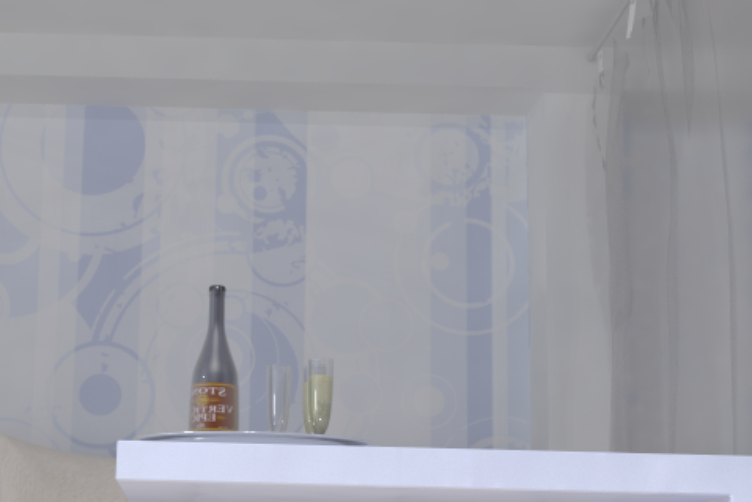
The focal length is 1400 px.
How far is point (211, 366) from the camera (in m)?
2.479
